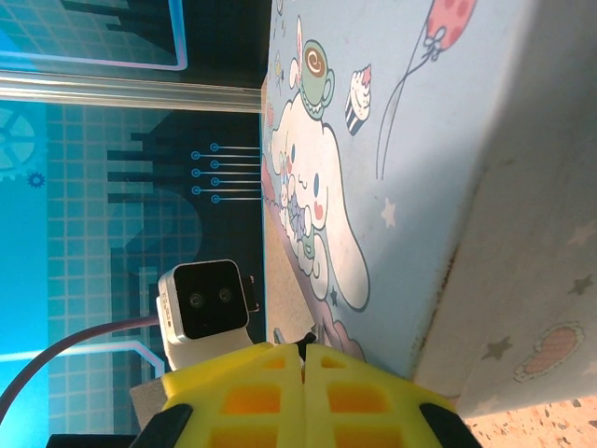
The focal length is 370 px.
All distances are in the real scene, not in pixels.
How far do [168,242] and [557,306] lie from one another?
2.439ft

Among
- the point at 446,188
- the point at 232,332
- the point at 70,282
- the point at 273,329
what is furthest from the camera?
the point at 70,282

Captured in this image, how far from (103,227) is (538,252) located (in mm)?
779

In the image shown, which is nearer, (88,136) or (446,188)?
(446,188)

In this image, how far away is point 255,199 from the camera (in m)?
0.79

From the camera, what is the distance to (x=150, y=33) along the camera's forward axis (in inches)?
21.98

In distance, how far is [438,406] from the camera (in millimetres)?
62

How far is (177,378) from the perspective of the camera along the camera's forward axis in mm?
116

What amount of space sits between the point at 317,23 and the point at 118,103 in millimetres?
734

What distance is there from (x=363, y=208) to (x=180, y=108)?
0.76m

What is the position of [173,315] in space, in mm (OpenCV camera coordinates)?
(-68, 47, 196)

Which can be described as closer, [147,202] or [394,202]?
[394,202]

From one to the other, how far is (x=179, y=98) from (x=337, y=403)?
2.532ft

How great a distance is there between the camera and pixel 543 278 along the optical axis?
0.07 meters

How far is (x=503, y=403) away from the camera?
8.8 centimetres

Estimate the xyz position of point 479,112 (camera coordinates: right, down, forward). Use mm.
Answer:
(25, -16, 50)

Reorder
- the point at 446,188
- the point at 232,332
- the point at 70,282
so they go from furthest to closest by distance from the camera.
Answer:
the point at 70,282 → the point at 232,332 → the point at 446,188

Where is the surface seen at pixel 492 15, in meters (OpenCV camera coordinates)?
(0.025, -0.028, 0.047)

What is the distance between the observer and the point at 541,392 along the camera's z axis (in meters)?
0.09

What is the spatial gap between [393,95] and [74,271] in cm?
78.2

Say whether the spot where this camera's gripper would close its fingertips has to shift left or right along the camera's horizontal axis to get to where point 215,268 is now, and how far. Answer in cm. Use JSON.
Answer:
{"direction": "left", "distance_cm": 5.1}

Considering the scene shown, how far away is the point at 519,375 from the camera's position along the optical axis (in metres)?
0.08

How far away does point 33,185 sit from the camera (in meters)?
0.69

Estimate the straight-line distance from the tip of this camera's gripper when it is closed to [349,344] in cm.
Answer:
1.3

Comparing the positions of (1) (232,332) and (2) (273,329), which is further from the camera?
(2) (273,329)

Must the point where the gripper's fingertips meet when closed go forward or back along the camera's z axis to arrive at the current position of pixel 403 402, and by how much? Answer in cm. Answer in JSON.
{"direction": "back", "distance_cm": 3.0}

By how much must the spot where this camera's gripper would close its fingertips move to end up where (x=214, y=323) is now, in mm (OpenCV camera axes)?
(-49, 18, 109)
